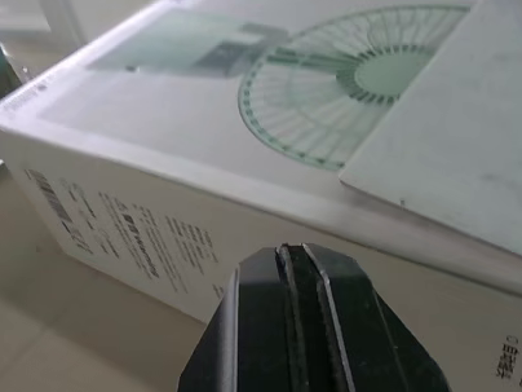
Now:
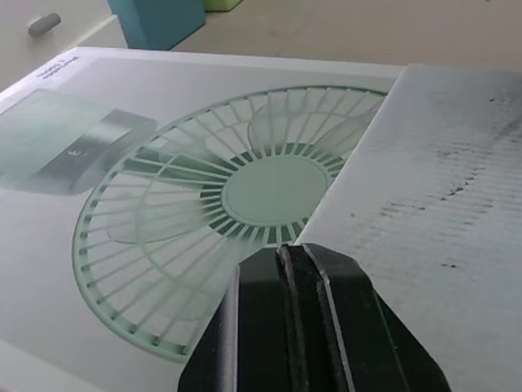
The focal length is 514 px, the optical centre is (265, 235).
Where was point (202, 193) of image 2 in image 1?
[337, 76]
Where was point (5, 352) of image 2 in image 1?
[203, 169]
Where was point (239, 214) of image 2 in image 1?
[371, 88]
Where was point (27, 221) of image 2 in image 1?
[196, 95]
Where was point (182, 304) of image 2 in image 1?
[336, 141]
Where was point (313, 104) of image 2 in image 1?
[421, 19]
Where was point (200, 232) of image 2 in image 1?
[342, 99]
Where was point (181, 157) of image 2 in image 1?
[314, 53]
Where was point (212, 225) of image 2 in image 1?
[351, 95]
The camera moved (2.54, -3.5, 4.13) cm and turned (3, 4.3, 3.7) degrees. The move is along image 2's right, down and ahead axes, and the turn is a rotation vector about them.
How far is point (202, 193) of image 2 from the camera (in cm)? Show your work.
Same point in image 1: (337, 76)
Lens distortion: small
Corrected for the turn = (337, 76) rotated by (-3, -4.3, -3.7) degrees = (288, 103)
Disparity in y = 103 − 193 = -90 px
Pixels from centre = 103 − 235 = -132 px
Depth = (focal length × move down − pixels from centre × move ahead) / disparity = (514 × (-3.5) − (-132) × 4.13) / (-90) = (-1799 − (-545.16)) / (-90) = -1253.84 / (-90) = 13.9 cm
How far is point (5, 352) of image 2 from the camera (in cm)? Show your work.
Same point in image 1: (203, 169)
Lens distortion: small
Corrected for the turn = (203, 169) rotated by (-3, -4.3, -3.7) degrees = (161, 201)
Disparity in x = 161 − 5 = 156 px
Pixels from centre = 161 − 265 = -104 px
Depth = (focal length × move right − pixels from centre × move ahead) / disparity = (514 × 2.54 − (-104) × 4.13) / 156 = (1305.56 − (-429.52)) / 156 = 1735.08 / 156 = 11.1 cm
